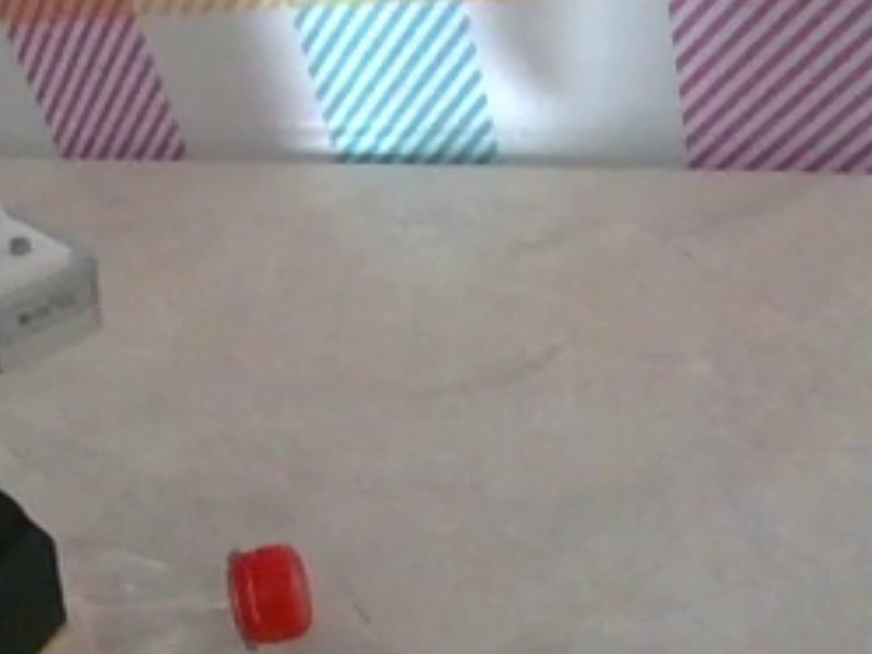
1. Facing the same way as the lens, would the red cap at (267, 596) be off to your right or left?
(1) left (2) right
1
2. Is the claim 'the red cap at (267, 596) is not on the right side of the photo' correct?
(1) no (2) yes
2
